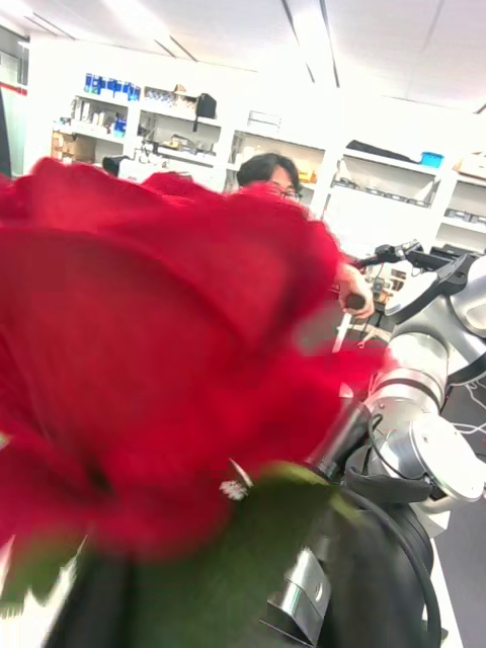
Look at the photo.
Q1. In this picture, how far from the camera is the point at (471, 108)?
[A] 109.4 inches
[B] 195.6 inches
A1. [B]

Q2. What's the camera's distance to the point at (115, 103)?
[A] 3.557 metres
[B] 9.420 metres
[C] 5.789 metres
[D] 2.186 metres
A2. [C]

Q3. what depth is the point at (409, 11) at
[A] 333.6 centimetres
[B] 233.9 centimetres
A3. [A]

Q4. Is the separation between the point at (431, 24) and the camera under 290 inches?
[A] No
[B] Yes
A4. [B]

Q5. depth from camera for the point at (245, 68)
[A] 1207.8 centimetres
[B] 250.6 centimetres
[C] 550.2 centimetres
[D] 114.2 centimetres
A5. [C]

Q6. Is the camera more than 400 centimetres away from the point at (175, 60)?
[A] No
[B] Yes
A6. [B]

